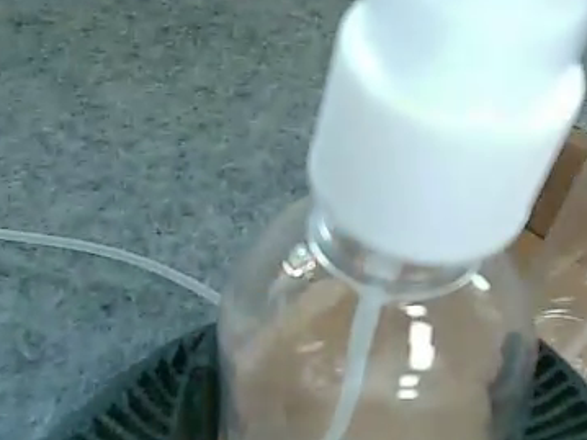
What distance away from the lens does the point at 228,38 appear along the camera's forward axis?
292 millimetres

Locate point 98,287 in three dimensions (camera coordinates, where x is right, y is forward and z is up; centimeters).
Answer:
(-5.7, 21.8, -2.0)

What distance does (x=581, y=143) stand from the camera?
203mm

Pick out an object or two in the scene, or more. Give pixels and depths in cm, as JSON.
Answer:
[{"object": "capped bottle", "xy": [373, 332], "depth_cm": 9.3}]

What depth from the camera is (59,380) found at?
19.9cm

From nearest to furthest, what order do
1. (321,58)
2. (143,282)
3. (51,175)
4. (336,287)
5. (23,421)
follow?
(336,287), (23,421), (143,282), (51,175), (321,58)

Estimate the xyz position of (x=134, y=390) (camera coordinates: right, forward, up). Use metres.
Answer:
(-0.021, 0.099, -0.023)

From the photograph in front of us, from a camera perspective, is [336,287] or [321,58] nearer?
[336,287]

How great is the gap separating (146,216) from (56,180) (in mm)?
35

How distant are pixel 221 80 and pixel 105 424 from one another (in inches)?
7.85

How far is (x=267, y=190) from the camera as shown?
0.242 metres

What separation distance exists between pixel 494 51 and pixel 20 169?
0.216m

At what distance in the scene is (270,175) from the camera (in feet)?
0.807

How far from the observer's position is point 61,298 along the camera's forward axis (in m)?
0.215

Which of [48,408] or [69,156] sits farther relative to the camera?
[69,156]

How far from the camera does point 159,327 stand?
209 millimetres

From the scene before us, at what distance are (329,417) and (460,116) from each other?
5.4cm

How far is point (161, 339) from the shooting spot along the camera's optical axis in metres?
0.206
